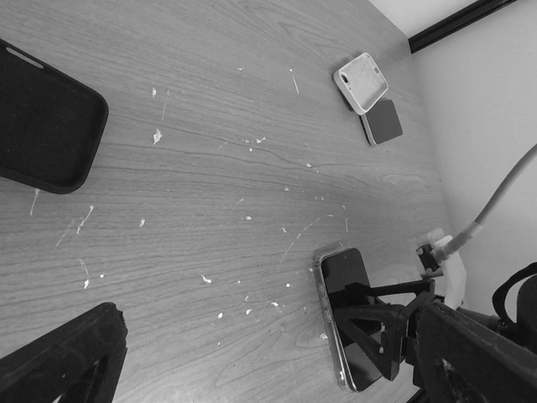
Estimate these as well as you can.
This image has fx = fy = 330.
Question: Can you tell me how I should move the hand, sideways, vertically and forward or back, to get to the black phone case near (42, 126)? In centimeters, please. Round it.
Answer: left 14cm; up 3cm; forward 13cm

